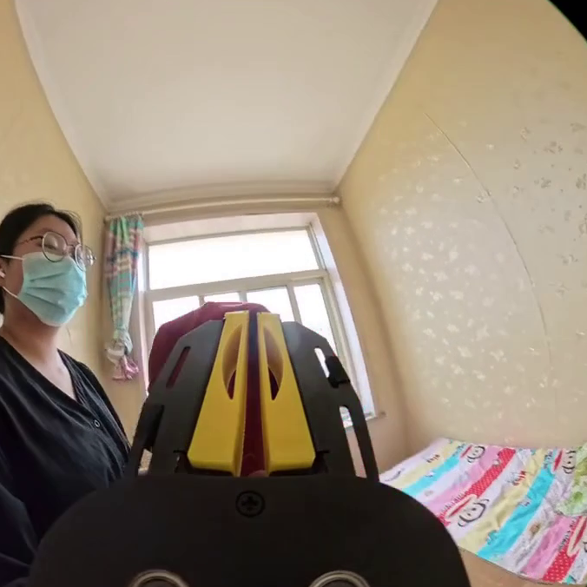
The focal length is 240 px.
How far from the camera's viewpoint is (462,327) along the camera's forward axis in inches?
48.88

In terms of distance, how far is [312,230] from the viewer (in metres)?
2.380

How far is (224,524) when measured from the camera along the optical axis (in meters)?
0.034

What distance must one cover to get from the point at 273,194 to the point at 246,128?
0.696 metres

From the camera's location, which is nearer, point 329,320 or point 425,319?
point 425,319

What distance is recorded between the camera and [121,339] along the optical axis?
138.6 centimetres

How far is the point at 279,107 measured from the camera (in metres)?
1.431

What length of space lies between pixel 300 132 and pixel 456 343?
1.800 metres

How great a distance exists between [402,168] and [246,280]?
58.80 inches

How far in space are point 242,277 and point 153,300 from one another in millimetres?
804

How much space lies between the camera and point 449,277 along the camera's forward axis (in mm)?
1306

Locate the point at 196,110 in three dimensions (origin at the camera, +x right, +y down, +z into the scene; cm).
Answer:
(-58.2, -124.4, 128.5)

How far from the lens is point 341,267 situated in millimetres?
2087

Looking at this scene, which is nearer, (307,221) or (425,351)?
(425,351)

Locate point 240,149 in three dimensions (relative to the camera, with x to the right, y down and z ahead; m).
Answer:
(-0.372, -1.144, 1.715)

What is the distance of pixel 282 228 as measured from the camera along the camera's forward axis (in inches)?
93.14

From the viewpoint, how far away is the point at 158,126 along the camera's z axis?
4.213ft

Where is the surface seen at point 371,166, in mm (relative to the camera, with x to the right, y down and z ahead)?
(647, -1008, 1784)

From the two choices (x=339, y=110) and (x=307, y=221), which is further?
(x=307, y=221)

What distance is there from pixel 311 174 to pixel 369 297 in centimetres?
122.6

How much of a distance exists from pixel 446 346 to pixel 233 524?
1.667 metres
